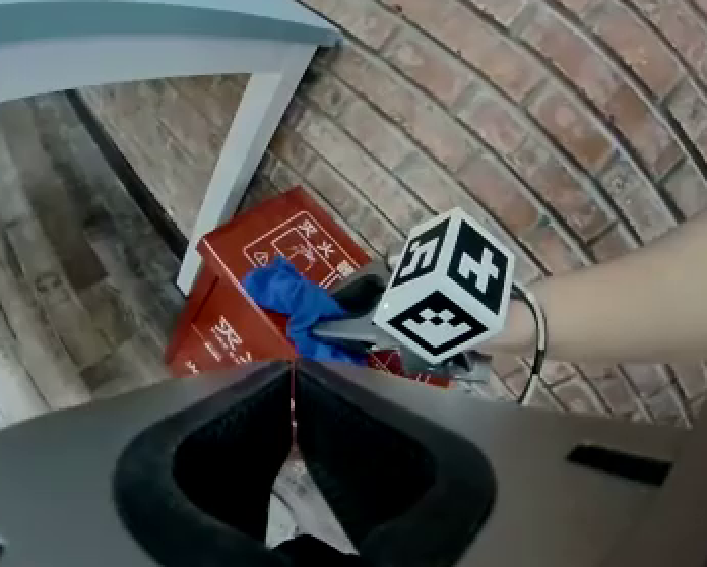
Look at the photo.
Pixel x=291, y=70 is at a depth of 13.4 inches.
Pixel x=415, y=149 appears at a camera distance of 15.7 inches.
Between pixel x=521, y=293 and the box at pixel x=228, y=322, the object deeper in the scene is the box at pixel x=228, y=322.
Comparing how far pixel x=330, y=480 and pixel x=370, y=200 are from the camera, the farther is pixel x=370, y=200.
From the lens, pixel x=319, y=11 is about 13.0 inches away.
